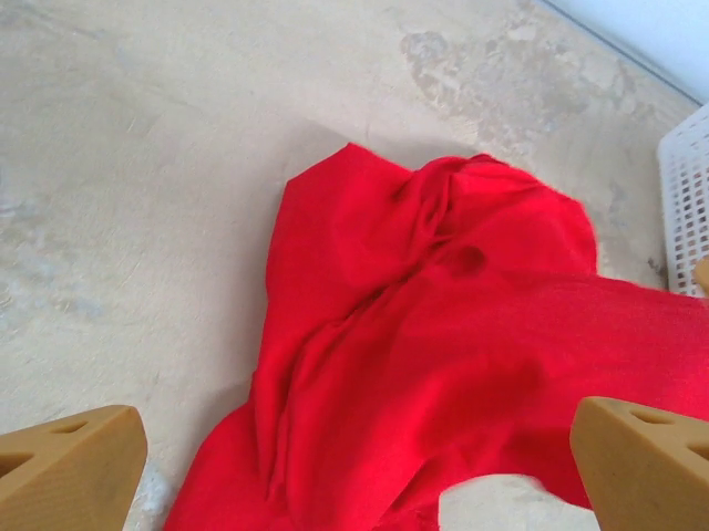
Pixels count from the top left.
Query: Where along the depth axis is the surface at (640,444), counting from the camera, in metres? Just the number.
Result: 0.073
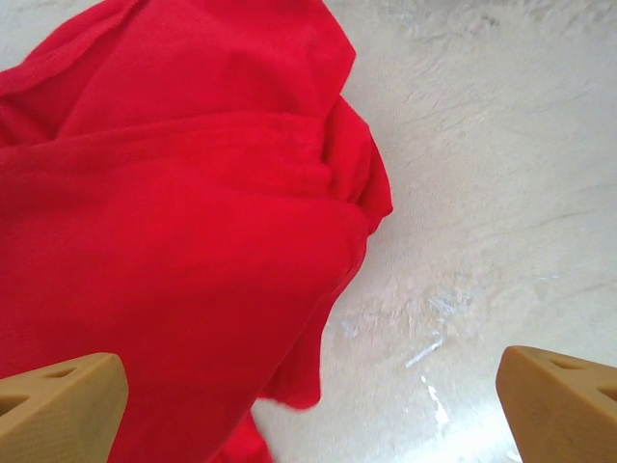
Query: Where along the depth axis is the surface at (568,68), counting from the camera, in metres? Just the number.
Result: 0.248
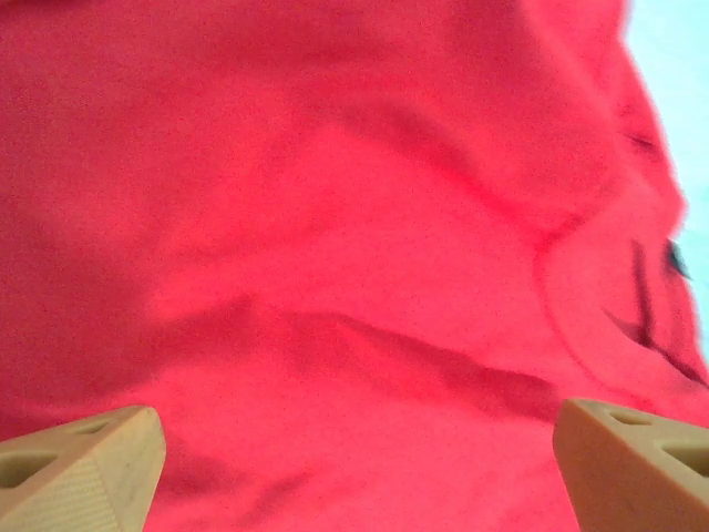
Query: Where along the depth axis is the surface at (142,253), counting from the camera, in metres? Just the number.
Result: 0.106
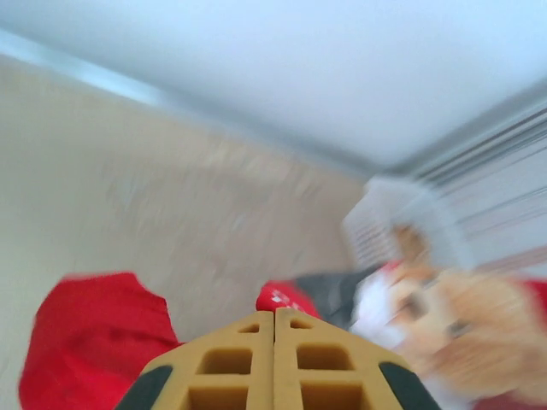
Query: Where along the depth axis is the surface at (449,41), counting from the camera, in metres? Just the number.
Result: 0.563
